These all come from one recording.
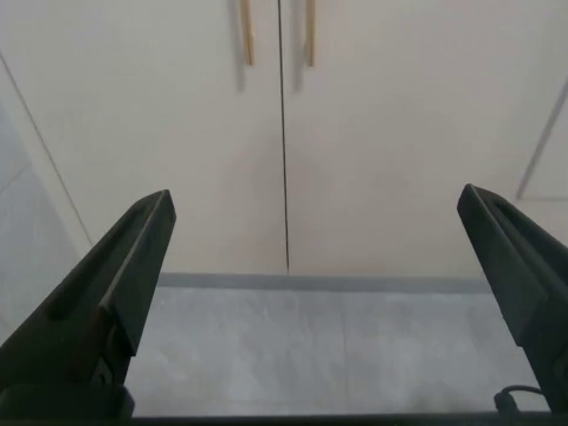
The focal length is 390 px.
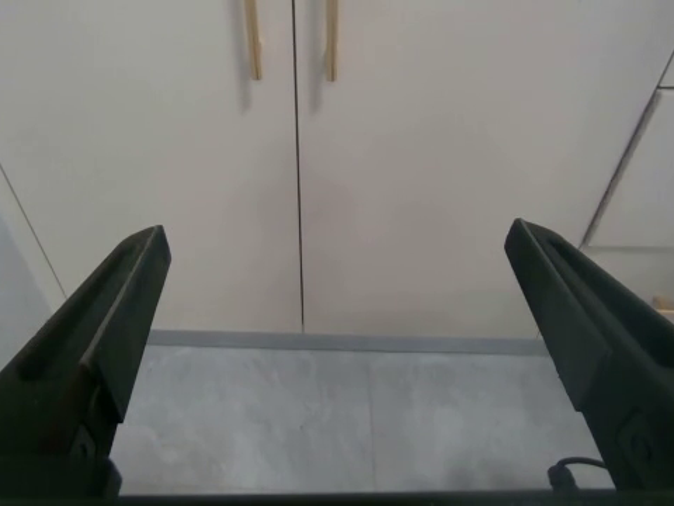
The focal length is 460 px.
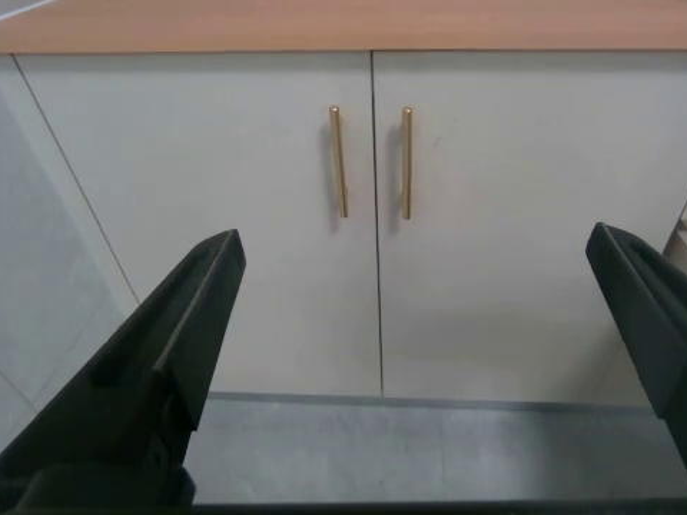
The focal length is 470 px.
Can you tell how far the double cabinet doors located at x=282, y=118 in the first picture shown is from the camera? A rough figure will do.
58 centimetres

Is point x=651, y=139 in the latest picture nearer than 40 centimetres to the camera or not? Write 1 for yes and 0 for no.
0

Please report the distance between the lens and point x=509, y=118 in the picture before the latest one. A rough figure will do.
55 centimetres

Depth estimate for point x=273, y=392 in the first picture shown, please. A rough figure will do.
73 centimetres

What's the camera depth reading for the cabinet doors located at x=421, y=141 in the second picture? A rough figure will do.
56 centimetres

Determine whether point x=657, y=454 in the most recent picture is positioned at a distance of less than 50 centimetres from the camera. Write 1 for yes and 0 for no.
0

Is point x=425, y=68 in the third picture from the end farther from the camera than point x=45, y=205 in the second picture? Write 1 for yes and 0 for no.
0

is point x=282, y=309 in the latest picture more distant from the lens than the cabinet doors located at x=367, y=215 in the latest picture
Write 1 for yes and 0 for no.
1

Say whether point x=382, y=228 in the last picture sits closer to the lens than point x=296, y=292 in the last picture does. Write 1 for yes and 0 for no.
1

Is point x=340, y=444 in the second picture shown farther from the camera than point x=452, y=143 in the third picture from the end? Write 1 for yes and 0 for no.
1

